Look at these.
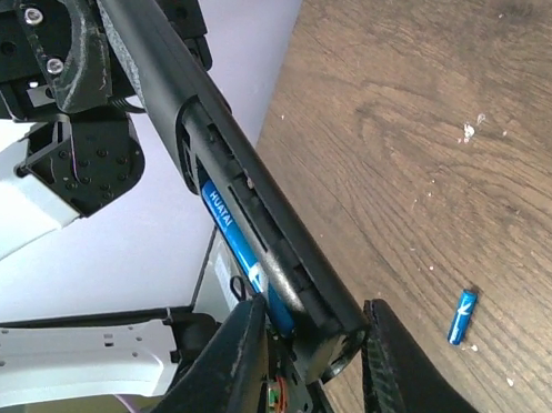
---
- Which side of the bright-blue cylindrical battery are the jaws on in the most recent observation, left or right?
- left
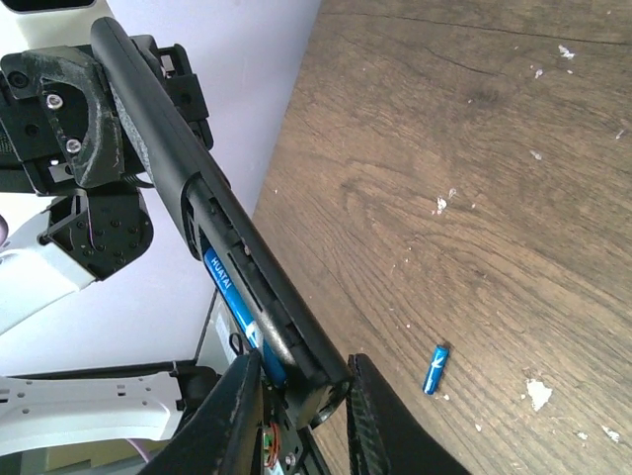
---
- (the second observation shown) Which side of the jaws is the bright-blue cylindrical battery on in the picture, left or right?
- right
